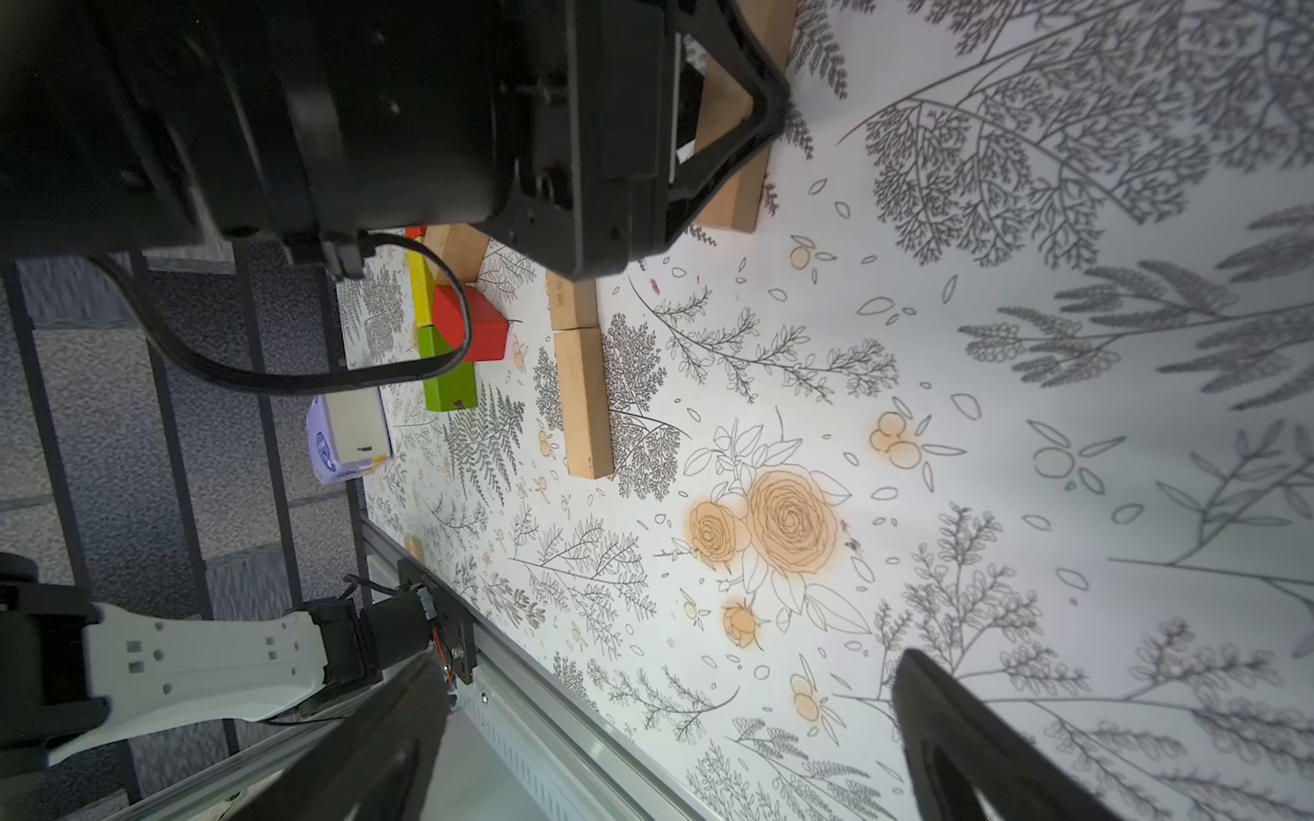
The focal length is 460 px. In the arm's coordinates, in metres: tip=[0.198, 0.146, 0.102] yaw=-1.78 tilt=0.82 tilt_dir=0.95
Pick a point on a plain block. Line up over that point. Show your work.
Plain block: pixel (582, 371)
Spot straight below the gripper: (857, 535)
Error right in the picture ~ -0.141 m
Error up in the picture ~ 0.046 m
Picture right, in the arm's axes = (cos(yaw), sin(yaw)) = (cos(-1.78), sin(-1.78)) = (-0.208, -0.978)
Picture up, in the arm's axes = (-sin(yaw), cos(yaw)) = (0.978, -0.208)
Move = error right * picture right + error up * picture up = -0.141 * (-0.208, -0.978) + 0.046 * (0.978, -0.208) = (0.074, 0.128) m
New position = tip + move = (0.198, 0.146) + (0.074, 0.128) = (0.272, 0.274) m
Length of the move = sqrt(0.074**2 + 0.128**2) = 0.148 m
Lined up before moving (within 0.02 m)? 0.148 >= 0.02, so no
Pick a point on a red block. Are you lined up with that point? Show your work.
Red block: pixel (490, 323)
Spot straight below the gripper: (857, 535)
Error right in the picture ~ -0.243 m
Error up in the picture ~ 0.069 m
Picture right, in the arm's axes = (cos(yaw), sin(yaw)) = (cos(-1.78), sin(-1.78)) = (-0.208, -0.978)
Picture up, in the arm's axes = (-sin(yaw), cos(yaw)) = (0.978, -0.208)
Move = error right * picture right + error up * picture up = -0.243 * (-0.208, -0.978) + 0.069 * (0.978, -0.208) = (0.118, 0.223) m
New position = tip + move = (0.198, 0.146) + (0.118, 0.223) = (0.316, 0.369) m
Length of the move = sqrt(0.118**2 + 0.223**2) = 0.252 m
Lined up (within 0.02 m)? 0.252 >= 0.02, so no
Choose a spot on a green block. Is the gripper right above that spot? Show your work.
Green block: pixel (449, 391)
Spot straight below the gripper: (857, 535)
Error right in the picture ~ -0.303 m
Error up in the picture ~ 0.022 m
Picture right, in the arm's axes = (cos(yaw), sin(yaw)) = (cos(-1.78), sin(-1.78)) = (-0.208, -0.978)
Picture up, in the arm's axes = (-sin(yaw), cos(yaw)) = (0.978, -0.208)
Move = error right * picture right + error up * picture up = -0.303 * (-0.208, -0.978) + 0.022 * (0.978, -0.208) = (0.085, 0.292) m
New position = tip + move = (0.198, 0.146) + (0.085, 0.292) = (0.283, 0.438) m
Length of the move = sqrt(0.085**2 + 0.292**2) = 0.304 m
Lined up (within 0.02 m)? 0.304 >= 0.02, so no
